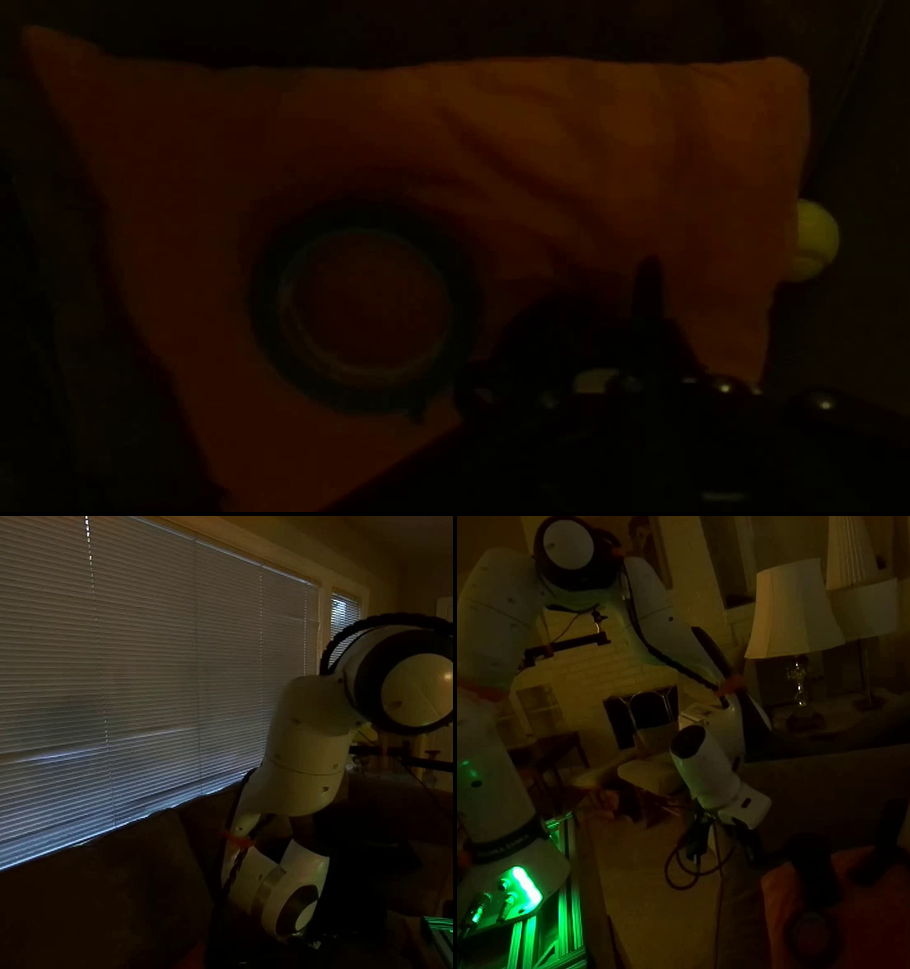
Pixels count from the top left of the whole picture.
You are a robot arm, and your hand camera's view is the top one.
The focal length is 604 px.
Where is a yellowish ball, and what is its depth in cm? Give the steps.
Position in the image: (817, 241)
Edge pixels: (808, 279), (821, 206)
Size in the image = √((821 − 808)² + (279 − 206)²) = 74 px
Actual size ≈ 5.1 cm
Distance from the camera = focal length × actual size ÷ size in the image = 604 × 5.1 ÷ 74 = 41.6 cm
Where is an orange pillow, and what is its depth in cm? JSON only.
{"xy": [527, 122], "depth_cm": 29.9}
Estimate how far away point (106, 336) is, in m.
0.416
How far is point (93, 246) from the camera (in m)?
0.383
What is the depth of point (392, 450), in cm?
34.7
